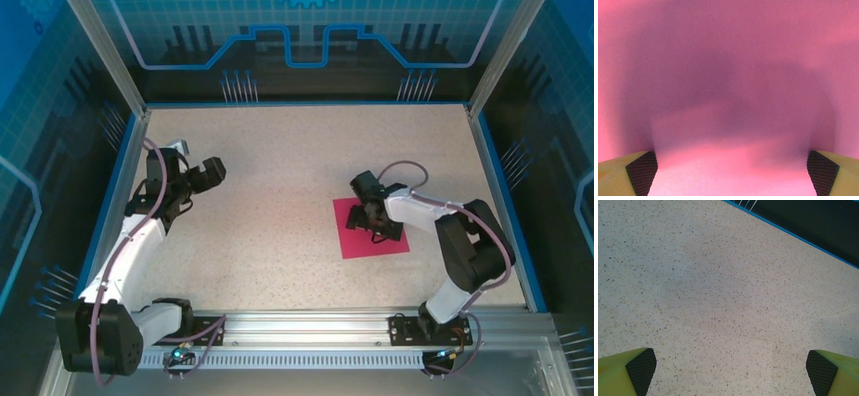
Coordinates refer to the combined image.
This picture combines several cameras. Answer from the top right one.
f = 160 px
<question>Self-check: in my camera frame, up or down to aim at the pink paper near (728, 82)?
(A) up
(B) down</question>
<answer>A</answer>
